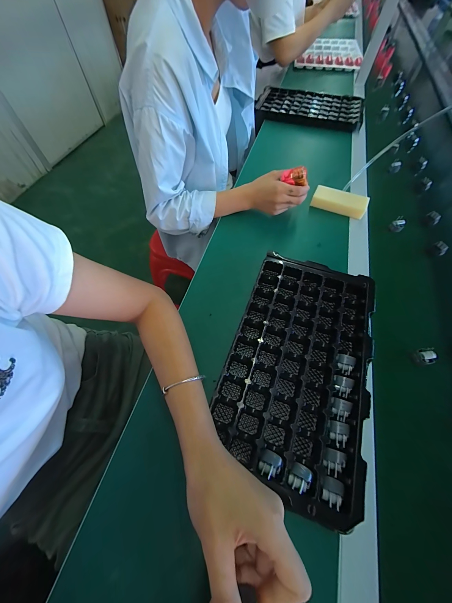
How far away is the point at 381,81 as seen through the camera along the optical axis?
96.9 cm

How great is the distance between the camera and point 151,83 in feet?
1.134

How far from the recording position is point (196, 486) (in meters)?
0.197

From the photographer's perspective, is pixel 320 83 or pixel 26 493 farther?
pixel 320 83

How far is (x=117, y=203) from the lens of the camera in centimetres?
154.1

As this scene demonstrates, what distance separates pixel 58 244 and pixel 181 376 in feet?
0.627

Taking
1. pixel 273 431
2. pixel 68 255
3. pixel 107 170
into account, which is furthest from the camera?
pixel 107 170

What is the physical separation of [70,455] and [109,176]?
1.920 meters

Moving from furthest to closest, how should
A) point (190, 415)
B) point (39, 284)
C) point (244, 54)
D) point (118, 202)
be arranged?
point (118, 202), point (244, 54), point (190, 415), point (39, 284)

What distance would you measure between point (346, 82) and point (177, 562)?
1.583m

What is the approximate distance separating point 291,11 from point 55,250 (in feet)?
4.217

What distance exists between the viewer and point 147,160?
0.417 meters

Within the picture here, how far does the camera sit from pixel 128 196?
1.560 m

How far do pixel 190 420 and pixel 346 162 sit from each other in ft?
2.888

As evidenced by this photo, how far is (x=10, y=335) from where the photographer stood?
0.180 meters

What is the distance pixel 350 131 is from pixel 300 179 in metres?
0.478

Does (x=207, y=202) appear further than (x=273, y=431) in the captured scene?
Yes

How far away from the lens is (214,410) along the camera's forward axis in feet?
1.053

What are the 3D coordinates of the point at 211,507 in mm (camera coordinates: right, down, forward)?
(-12, 171, 182)

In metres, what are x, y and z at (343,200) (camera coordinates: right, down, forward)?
(0.273, -0.235, 0.511)

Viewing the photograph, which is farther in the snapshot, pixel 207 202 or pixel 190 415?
pixel 207 202

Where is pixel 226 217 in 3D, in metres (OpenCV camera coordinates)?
(0.000, -0.202, 0.529)

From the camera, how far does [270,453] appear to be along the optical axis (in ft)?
0.906
